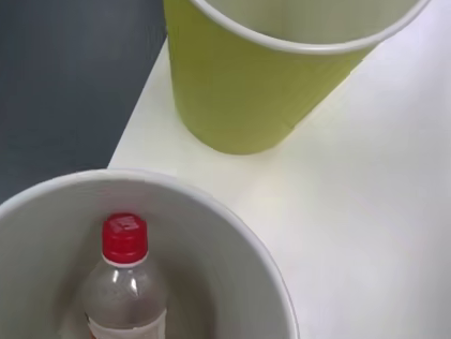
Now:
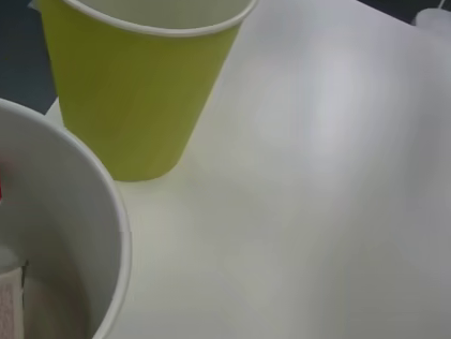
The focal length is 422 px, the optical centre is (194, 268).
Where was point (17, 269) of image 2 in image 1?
[163, 312]
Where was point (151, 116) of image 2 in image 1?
[282, 108]
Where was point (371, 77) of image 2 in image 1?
out of view
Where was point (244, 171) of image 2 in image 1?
[366, 131]
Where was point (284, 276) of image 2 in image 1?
[401, 259]
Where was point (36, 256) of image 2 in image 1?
[163, 265]
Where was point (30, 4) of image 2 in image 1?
out of view
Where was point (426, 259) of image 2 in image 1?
out of view
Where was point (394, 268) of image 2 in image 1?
out of view
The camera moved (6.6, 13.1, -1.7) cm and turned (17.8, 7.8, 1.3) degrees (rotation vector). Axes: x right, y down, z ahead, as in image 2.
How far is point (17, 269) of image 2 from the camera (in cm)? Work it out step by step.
Match in image 1: (163, 312)
Lens distortion: small
With the camera's turn undone = (163, 312) rotated by (-17.8, -7.8, -1.3) degrees = (101, 458)
Parallax in y = 458 − 269 = 189 px
Pixels from centre = 458 − 268 = 190 px
Depth = (focal length × move down − pixels from centre × move ahead) ÷ parallax = (422 × 13.1 − 190 × (-1.7)) ÷ 189 = (5528.2 − (-323)) ÷ 189 = 5851.2 ÷ 189 = 31.0 cm
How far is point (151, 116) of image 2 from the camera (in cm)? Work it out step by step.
Match in image 1: (282, 108)
Lens distortion: small
With the camera's turn undone = (282, 108) rotated by (-17.8, -7.8, -1.3) degrees = (217, 247)
Parallax in y = 247 − 116 = 131 px
Pixels from centre = 247 − 268 = -21 px
Depth = (focal length × move down − pixels from centre × move ahead) ÷ parallax = (422 × 13.1 − (-21) × (-1.7)) ÷ 131 = (5528.2 − 35.7) ÷ 131 = 5492.5 ÷ 131 = 41.9 cm
